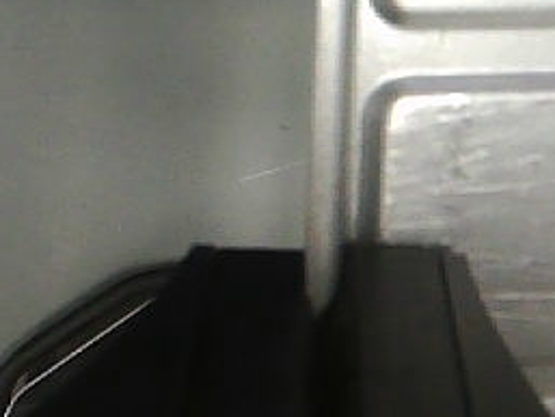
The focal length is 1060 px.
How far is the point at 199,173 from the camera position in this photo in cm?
95.7

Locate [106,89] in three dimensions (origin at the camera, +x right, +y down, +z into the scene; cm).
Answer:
(-15.1, -10.6, 94.2)

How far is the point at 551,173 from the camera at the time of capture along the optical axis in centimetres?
13.5

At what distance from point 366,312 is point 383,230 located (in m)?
0.029

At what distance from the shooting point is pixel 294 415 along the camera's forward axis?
8.9 centimetres

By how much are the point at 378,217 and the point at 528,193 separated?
21 millimetres

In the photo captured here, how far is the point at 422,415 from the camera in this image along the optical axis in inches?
3.39

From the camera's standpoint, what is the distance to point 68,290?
0.975 m

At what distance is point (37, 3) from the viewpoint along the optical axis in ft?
3.032

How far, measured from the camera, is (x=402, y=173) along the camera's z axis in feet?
0.424

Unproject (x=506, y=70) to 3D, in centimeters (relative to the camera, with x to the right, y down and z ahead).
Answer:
(2.8, -1.7, 12.9)

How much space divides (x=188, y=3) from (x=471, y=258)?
0.822 m

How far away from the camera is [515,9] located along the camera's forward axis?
12.7 cm

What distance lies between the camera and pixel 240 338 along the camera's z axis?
10.0cm

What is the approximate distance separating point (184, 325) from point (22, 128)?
2.870 feet

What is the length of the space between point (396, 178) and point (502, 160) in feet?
0.046

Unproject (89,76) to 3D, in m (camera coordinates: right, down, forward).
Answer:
(-0.166, -0.117, 0.939)
